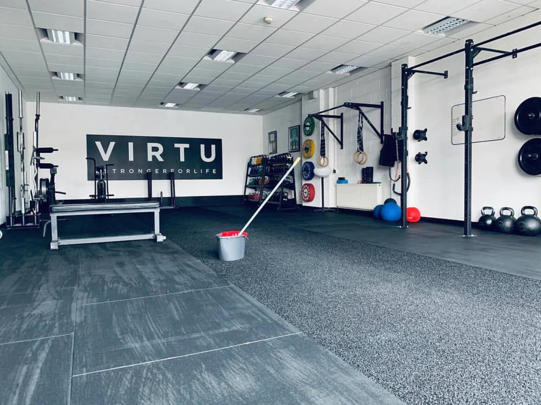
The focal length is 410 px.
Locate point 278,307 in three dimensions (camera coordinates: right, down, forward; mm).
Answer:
(51, 647, 2498)

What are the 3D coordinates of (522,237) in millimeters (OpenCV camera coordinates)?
(3177, 437, 5129)

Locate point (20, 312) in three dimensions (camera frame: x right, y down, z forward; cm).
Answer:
(-152, 67, 247)

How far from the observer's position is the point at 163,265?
3.75m

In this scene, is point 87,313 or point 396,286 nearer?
point 87,313

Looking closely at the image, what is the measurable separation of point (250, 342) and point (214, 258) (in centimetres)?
209

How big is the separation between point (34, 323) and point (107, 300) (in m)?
0.49

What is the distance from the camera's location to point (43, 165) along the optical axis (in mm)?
7005

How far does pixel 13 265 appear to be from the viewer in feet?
12.4

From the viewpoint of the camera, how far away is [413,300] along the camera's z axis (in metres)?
2.61

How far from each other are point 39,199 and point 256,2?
5077mm

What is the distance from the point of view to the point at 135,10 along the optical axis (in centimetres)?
504

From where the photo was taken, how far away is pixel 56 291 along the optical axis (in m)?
2.95

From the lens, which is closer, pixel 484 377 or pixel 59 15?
pixel 484 377

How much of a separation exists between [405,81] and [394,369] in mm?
5512

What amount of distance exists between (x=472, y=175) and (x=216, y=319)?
527 centimetres

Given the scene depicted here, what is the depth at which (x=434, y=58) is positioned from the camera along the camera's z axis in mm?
6840

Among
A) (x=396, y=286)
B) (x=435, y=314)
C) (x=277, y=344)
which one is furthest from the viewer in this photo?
(x=396, y=286)

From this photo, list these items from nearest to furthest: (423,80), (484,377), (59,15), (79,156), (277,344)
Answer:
(484,377) < (277,344) < (59,15) < (423,80) < (79,156)

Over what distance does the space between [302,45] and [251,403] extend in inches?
235

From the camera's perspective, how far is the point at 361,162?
27.3 ft

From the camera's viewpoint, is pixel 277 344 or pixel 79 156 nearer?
pixel 277 344

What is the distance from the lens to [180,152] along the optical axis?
11965 millimetres
